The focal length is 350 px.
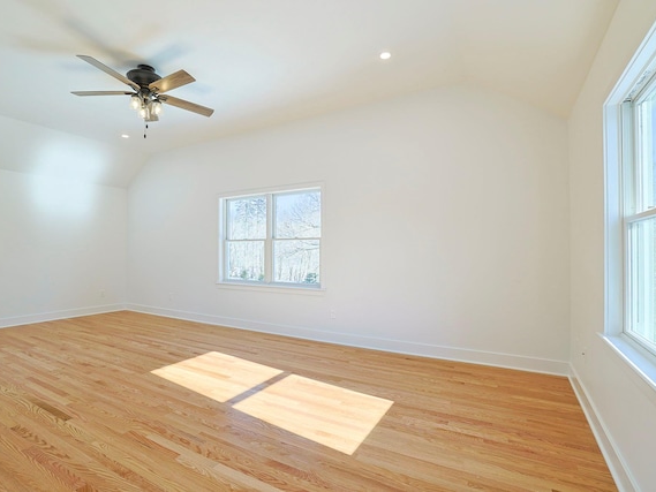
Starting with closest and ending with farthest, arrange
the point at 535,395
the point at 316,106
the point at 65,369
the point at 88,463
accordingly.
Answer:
the point at 88,463 < the point at 535,395 < the point at 65,369 < the point at 316,106

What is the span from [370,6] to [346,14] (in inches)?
7.5

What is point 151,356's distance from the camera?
12.8ft

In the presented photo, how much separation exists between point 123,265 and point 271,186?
3849 millimetres

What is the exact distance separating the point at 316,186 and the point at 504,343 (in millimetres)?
2826

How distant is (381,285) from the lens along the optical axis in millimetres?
4148

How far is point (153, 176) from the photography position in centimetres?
638

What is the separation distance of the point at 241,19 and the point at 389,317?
3.24m

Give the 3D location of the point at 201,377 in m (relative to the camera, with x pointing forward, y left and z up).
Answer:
(3.31, 1.20, -1.24)

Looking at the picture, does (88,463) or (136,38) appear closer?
(88,463)

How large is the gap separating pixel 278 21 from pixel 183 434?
3.09 meters

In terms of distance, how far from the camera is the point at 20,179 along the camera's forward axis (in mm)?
5462

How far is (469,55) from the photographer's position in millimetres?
3173

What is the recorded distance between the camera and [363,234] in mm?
4272

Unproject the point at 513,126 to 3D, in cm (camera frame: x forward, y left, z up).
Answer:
(353, -186, 120)

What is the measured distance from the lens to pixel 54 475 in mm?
1968

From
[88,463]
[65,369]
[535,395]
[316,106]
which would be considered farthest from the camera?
[316,106]

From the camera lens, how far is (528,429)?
2.42 m

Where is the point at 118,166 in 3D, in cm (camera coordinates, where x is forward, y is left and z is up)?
(623, 373, 141)

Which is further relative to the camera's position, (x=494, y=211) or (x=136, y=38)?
(x=494, y=211)

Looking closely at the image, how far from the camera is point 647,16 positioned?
5.59 feet

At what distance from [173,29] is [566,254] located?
156 inches

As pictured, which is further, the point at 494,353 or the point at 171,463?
the point at 494,353
